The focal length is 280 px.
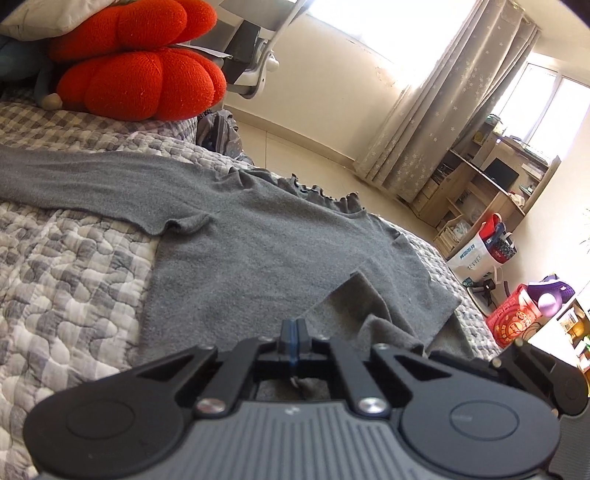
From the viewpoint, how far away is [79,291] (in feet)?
0.461

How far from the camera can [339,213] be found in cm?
38.9

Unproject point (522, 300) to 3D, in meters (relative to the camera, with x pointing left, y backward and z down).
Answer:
(-1.366, -1.185, 0.237)

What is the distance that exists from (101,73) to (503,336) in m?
2.005

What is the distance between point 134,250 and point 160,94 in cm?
31.6

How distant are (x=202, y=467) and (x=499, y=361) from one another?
0.181m

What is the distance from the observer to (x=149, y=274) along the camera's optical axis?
7.29 inches

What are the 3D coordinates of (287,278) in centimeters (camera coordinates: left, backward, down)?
(0.3, -24.6, 1.6)

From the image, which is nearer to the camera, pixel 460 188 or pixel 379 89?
pixel 379 89

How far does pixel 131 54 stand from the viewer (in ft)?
0.991

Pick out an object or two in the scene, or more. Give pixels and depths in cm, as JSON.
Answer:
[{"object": "quilted bed", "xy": [66, 281], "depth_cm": 13.9}]

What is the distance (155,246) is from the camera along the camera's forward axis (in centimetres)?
20.8

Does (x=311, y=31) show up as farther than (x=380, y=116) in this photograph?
No

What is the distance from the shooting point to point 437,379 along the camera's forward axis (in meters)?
0.071

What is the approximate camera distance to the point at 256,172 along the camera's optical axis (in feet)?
1.179

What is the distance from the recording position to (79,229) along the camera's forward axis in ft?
0.569

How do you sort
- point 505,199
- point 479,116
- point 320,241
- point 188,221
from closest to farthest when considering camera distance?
1. point 188,221
2. point 320,241
3. point 505,199
4. point 479,116

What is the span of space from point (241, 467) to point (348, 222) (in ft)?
1.187
